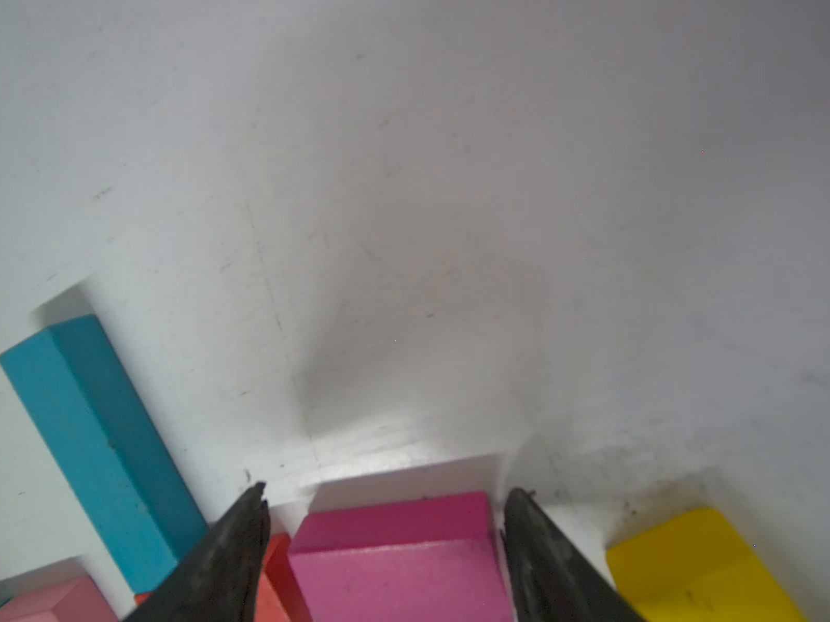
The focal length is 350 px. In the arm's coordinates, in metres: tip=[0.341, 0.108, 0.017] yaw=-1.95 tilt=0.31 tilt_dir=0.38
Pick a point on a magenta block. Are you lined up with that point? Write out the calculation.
Magenta block: pixel (394, 555)
Going straight down, the gripper lands at: (383, 479)
Error right in the image ≈ 0.006 m
Error up in the image ≈ -0.009 m
Image right, in the arm's axes = (cos(yaw), sin(yaw)) = (cos(-1.95), sin(-1.95)) = (-0.370, -0.929)
Image up, in the arm's axes = (-sin(yaw), cos(yaw)) = (0.929, -0.370)
Move = error right · image right + error up · image up = 0.006 · (-0.370, -0.929) + (-0.009) · (0.929, -0.370) = (-0.011, -0.002) m
Target = tip + move = (0.341, 0.108) + (-0.011, -0.002) = (0.330, 0.106) m
Distance to move = √((-0.011)² + (-0.002)²) = 0.011 m
Lined up (within 0.02 m)? 0.011 < 0.02, so yes
